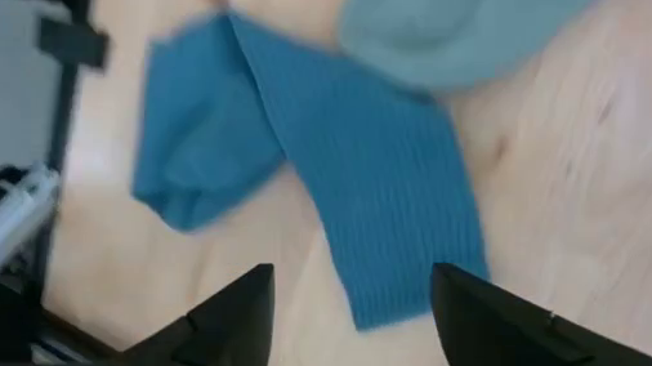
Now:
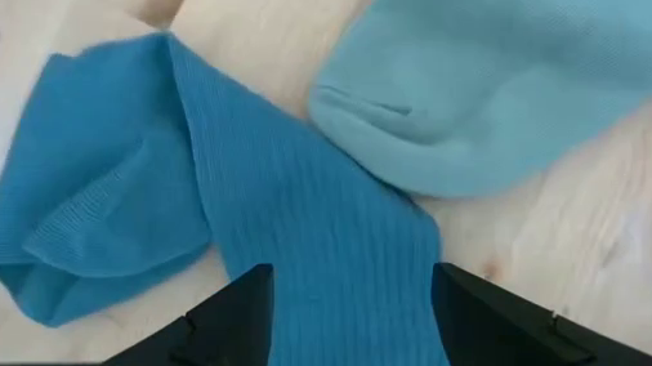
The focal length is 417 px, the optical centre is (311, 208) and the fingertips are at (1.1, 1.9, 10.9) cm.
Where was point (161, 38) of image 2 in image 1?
[225, 17]
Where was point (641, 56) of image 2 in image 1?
out of view
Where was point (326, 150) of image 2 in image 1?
[355, 73]
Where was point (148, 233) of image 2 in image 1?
[239, 155]
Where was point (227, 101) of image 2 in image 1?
[278, 53]
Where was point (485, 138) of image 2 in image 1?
[478, 34]
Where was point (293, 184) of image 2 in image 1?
[334, 102]
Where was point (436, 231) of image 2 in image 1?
[448, 119]
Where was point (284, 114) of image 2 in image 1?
[320, 53]
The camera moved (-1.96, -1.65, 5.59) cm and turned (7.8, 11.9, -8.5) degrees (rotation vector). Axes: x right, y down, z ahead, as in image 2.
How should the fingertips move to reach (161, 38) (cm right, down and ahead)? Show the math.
Same point in image 1: (225, 17)
Lens distortion: small, but the parallax is too slight for a reliable depth
Depth by eye ~ 16.1 cm
Right of the camera = (x - centre x) * depth / focal length = (161 - 311) * 16.1 / 417 = -5.8 cm
Down from the camera = (y - centre y) * depth / focal length = (38 - 208) * 16.1 / 417 = -6.6 cm
From the fingertips = (right, down, depth) - fingertips = (-5.8, -6.6, 16.1) - (1.1, 1.9, 10.9) = (-6.9, -8.5, 5.2) cm
Would closing now pinch that exact spot? no
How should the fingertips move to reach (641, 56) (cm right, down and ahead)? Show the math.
Same point in image 1: out of view, so can't triangulate
Depth by eye ~ 14.7 cm
Right of the camera ~ 11.8 cm
Down from the camera ~ -5.5 cm
From the fingertips = (right, down, depth) - fingertips = (11.8, -5.5, 14.7) - (1.1, 1.9, 10.9) = (10.7, -7.4, 3.8) cm
Would closing now pinch that exact spot? no
